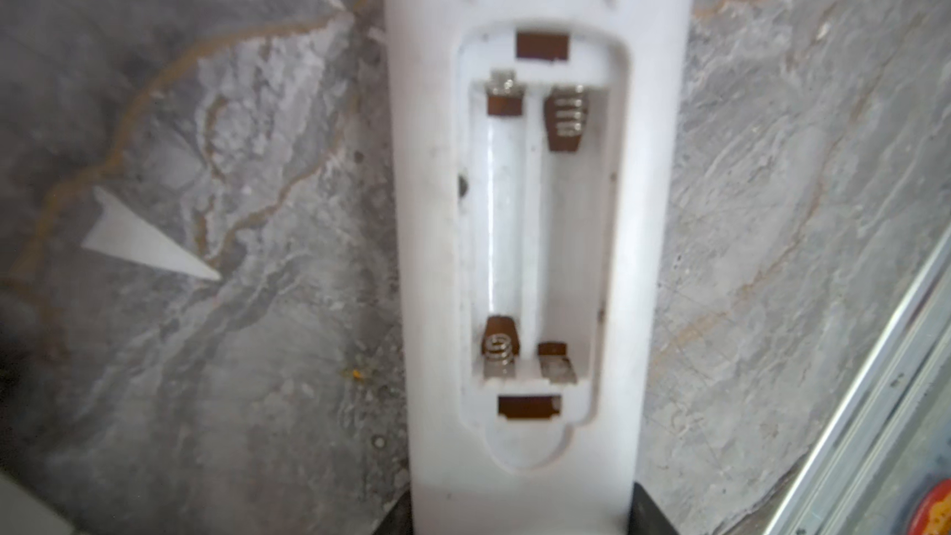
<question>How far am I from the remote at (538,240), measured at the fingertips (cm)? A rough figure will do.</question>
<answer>My estimate: 7 cm.</answer>
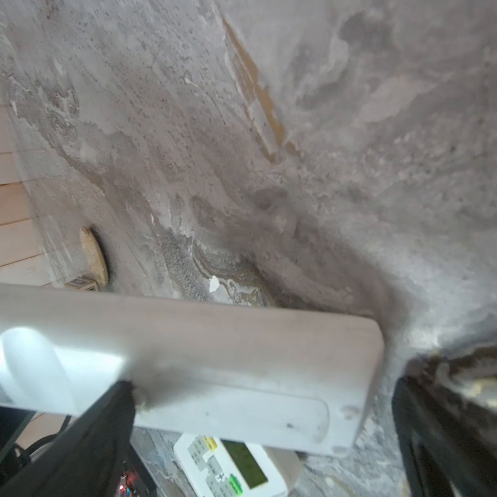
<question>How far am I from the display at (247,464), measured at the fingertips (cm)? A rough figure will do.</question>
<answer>My estimate: 9 cm.</answer>
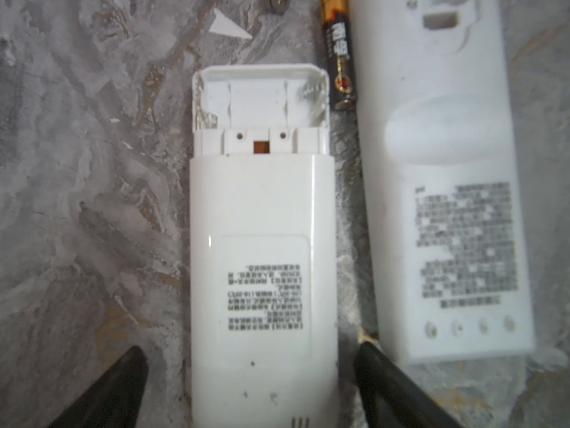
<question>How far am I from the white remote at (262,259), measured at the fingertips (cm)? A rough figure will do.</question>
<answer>My estimate: 4 cm.</answer>
